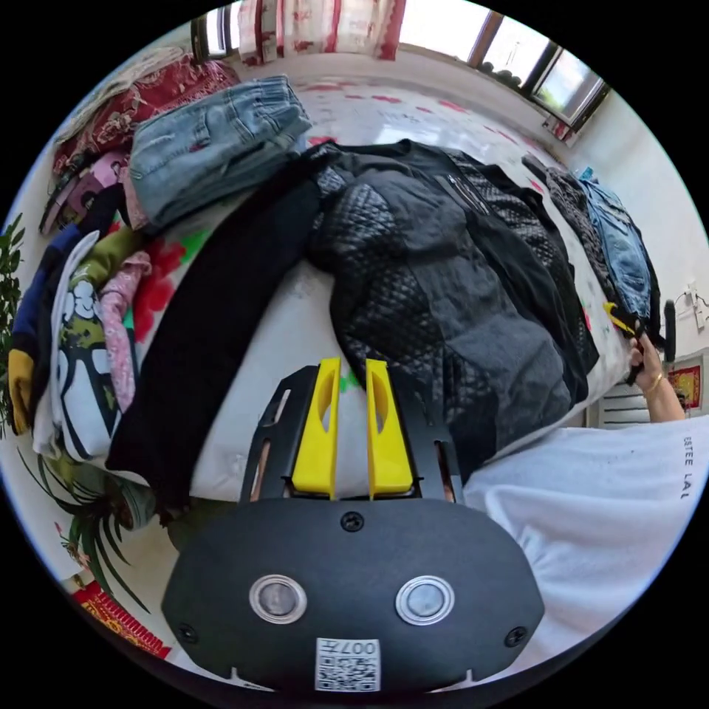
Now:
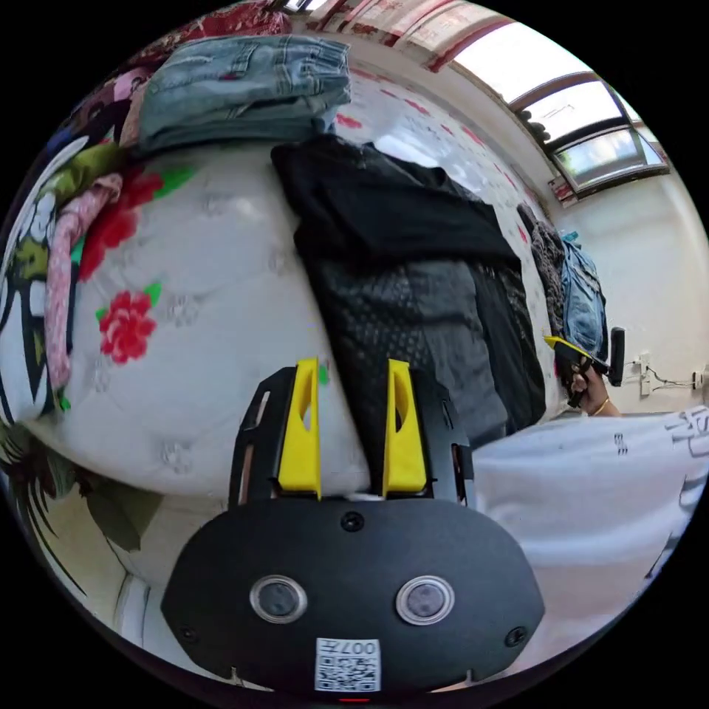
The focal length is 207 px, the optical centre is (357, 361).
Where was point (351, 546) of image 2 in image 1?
on the gripper
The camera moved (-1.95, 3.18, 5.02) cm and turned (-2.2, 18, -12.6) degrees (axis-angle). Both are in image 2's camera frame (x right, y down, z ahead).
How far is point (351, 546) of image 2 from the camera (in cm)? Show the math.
In image 1: it moves with the camera, so can't triangulate
Estimated depth ~ 4.0 cm
